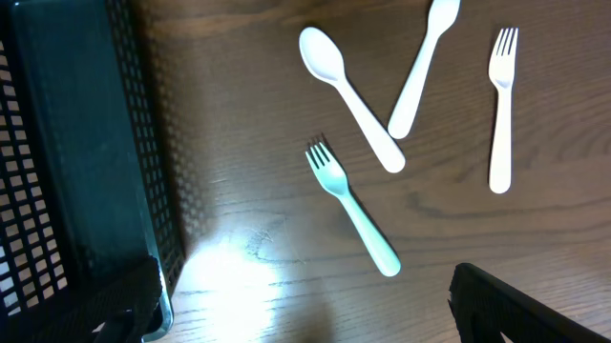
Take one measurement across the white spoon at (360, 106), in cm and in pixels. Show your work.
Real size ≈ 15.7 cm
Endpoints: (301, 31), (404, 163)
Size in the image = √((404 − 301)² + (163 − 31)²) = 167 px
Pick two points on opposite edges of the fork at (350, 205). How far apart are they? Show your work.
Real size ≈ 15.9 cm
Endpoints: (311, 146), (396, 274)
Size in the image = √((396 − 311)² + (274 − 146)²) = 154 px
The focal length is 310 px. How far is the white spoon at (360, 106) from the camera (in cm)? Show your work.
Depth = focal length × real size ÷ size in the image = 310 × 15.7 ÷ 167 = 29.1 cm
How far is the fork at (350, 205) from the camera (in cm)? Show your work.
Depth = focal length × real size ÷ size in the image = 310 × 15.9 ÷ 154 = 32.0 cm
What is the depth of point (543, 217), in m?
0.328
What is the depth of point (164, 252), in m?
0.251
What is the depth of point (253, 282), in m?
0.315
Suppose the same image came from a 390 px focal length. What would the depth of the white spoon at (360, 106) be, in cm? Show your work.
Depth = focal length × real size ÷ size in the image = 390 × 15.7 ÷ 167 = 36.7 cm
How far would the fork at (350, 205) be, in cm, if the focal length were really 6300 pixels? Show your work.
Depth = focal length × real size ÷ size in the image = 6300 × 15.9 ÷ 154 = 650.5 cm
